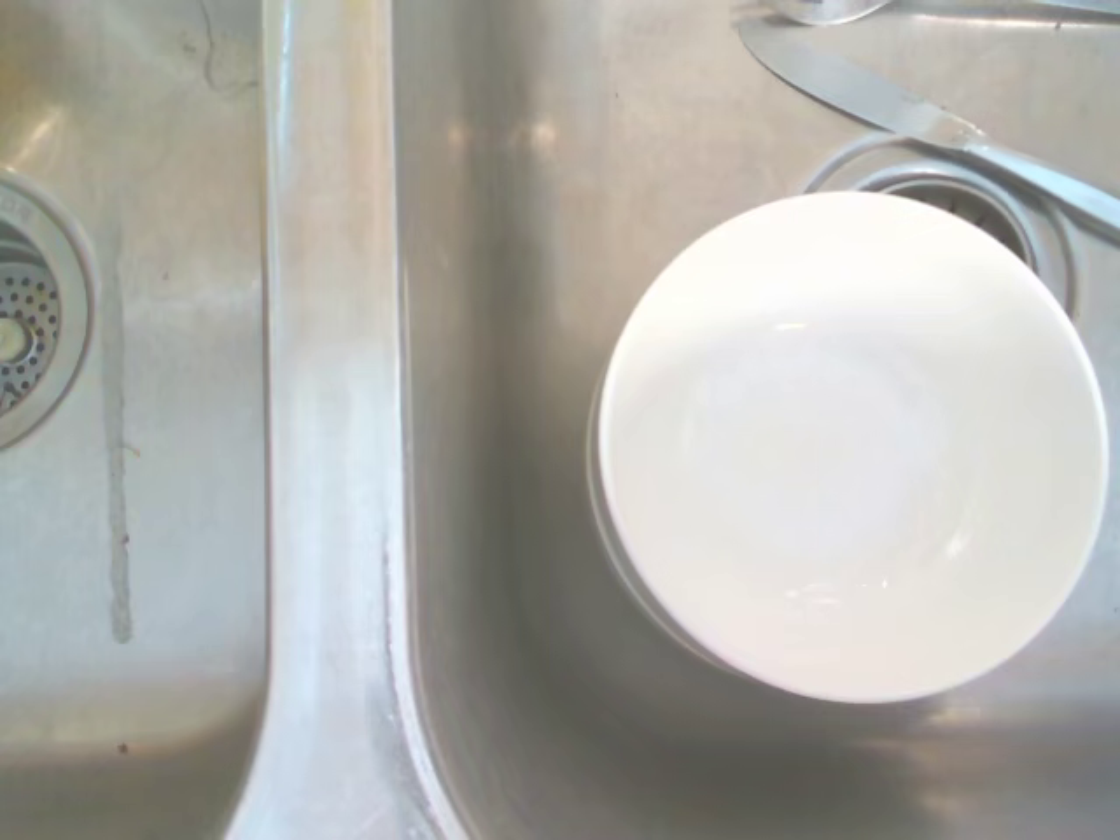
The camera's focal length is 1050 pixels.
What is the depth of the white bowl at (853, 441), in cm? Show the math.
Physical size ≈ 15.7 cm
Edges: (766, 681), (941, 210)
Apparent size = √((941 - 766)² + (681 - 210)²) = 502 px
Depth = focal length · physical size / apparent size = 1050 · 15.7 / 502 = 32.8 cm
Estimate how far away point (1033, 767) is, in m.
0.41
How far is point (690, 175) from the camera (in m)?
0.44
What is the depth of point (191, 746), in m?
0.42
